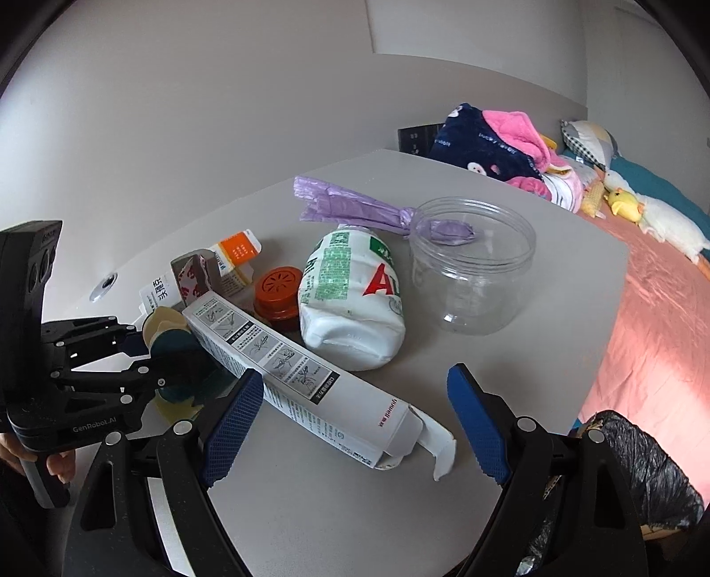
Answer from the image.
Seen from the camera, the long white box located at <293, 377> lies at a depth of 4.7 inches.
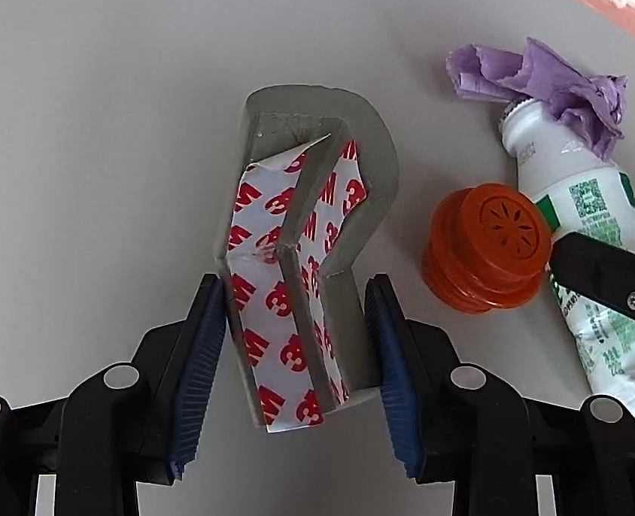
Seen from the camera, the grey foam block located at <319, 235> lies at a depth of 3.9 inches.
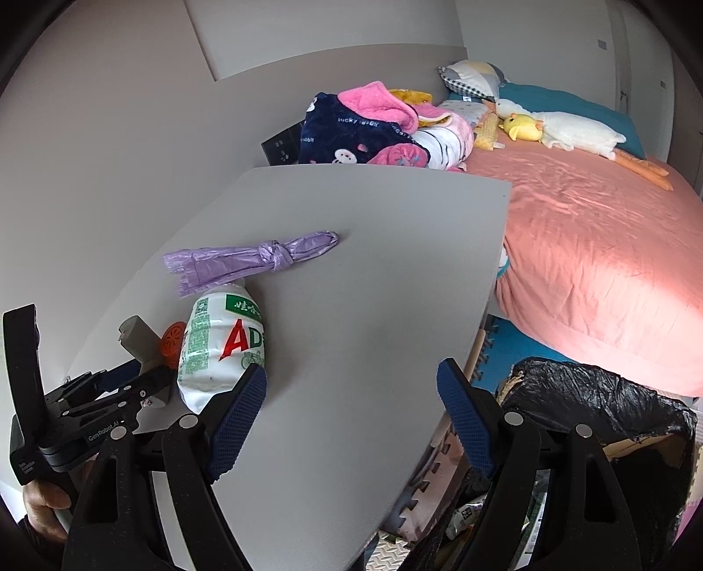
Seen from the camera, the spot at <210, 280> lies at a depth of 8.2 inches.
